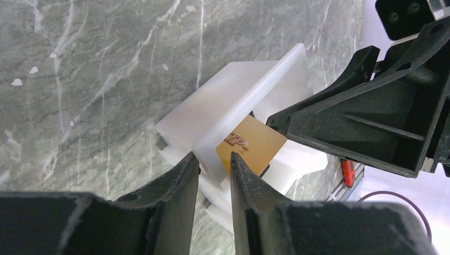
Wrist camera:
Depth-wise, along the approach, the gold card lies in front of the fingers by 19 mm.
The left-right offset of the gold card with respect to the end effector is 27 mm to the right.
